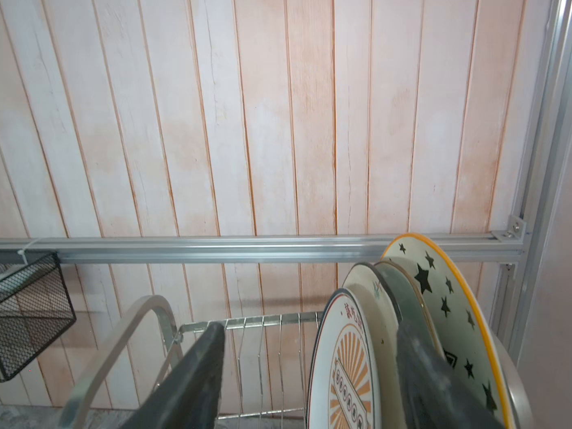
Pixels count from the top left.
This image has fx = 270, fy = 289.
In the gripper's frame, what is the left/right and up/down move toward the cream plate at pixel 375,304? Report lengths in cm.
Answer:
right by 5.9 cm, then down by 10.4 cm
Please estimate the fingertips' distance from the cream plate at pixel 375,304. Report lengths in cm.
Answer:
approx 15.6 cm
